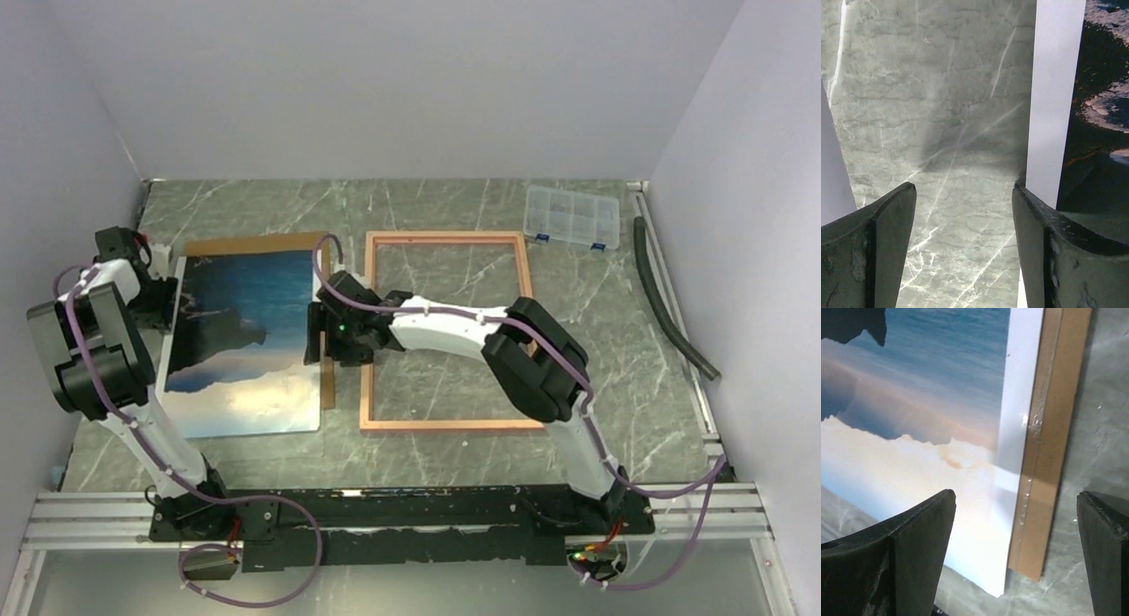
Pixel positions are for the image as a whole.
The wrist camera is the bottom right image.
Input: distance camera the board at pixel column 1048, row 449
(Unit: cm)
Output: 14.6 cm.
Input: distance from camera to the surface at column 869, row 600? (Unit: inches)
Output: 2.9 in.
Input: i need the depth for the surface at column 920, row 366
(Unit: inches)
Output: 7.0 in.
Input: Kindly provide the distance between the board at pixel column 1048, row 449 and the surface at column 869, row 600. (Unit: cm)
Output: 10.5 cm.
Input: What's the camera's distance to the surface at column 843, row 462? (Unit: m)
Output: 0.303 m.
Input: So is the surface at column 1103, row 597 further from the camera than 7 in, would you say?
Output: No.
